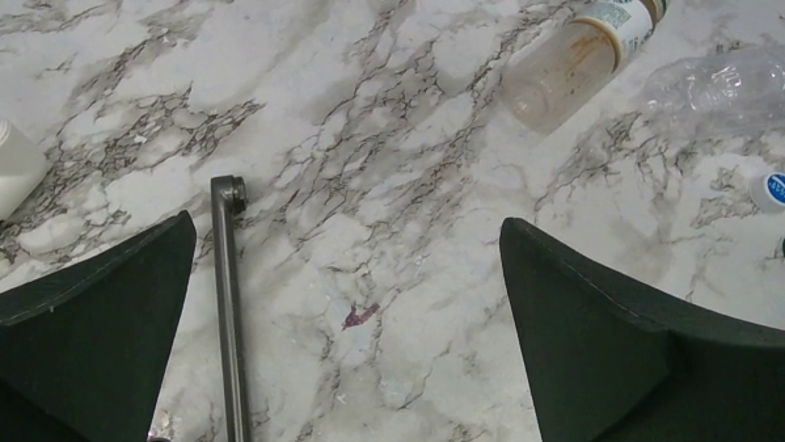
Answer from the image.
Hand placement for shoving the bottle seen at [551, 79] away from the gripper: right or left side of it, from the camera's view? -> left
From the wrist camera's view, if the gripper slides left, is it moving toward or away from the bottle seen at [551, 79]? -> away from
